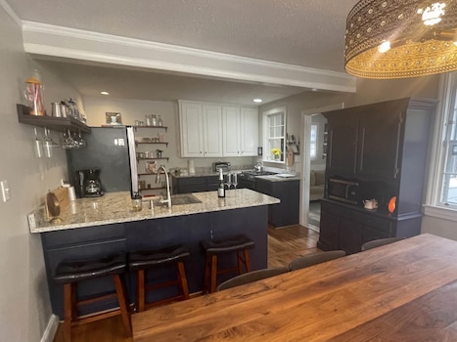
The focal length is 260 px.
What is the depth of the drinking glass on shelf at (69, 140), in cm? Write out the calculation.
Edge pixels: (68, 129), (68, 149)
True span: about 17.1 cm
Span in the image = 149 - 129 = 20 px
Depth = focal length * true span / span in the image = 260 * 17.1 / 20 = 222.3 cm
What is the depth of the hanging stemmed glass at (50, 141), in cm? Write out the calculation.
Edge pixels: (48, 129), (49, 158)
True span: about 25.8 cm
Span in the image = sqrt((49 - 48)^2 + (158 - 129)^2) = 29 px
Depth = focal length * true span / span in the image = 260 * 25.8 / 29 = 231.3 cm
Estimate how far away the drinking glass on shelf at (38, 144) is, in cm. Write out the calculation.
Edge pixels: (36, 127), (39, 158)
True span: about 24.6 cm
Span in the image = sqrt((39 - 36)^2 + (158 - 127)^2) = 31 px
Depth = focal length * true span / span in the image = 260 * 24.6 / 31 = 206.3 cm
